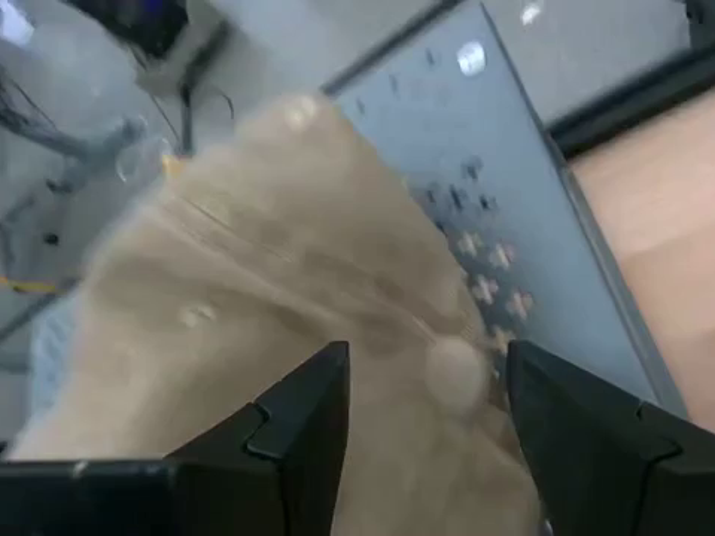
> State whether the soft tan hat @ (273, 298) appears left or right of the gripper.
left
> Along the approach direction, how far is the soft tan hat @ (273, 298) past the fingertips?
approximately 0.026m
